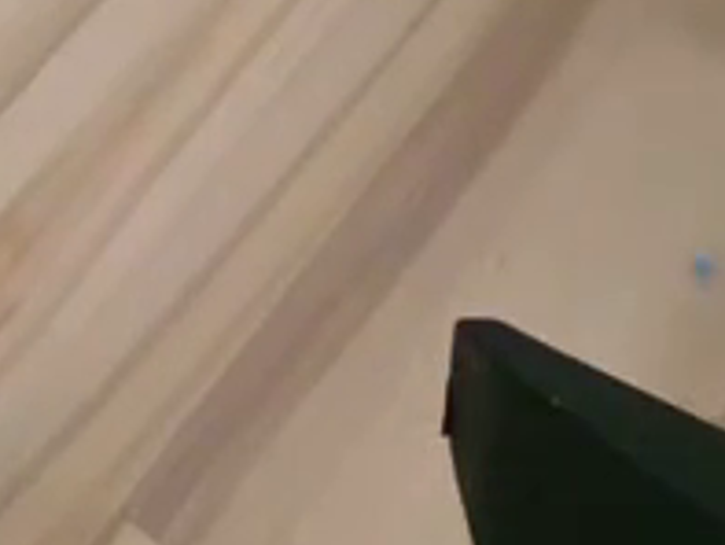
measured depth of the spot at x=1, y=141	394 mm
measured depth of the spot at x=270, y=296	401 mm
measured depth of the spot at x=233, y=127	416 mm
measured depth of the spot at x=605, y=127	449 mm
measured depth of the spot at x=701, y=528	75 mm
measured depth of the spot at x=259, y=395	391 mm
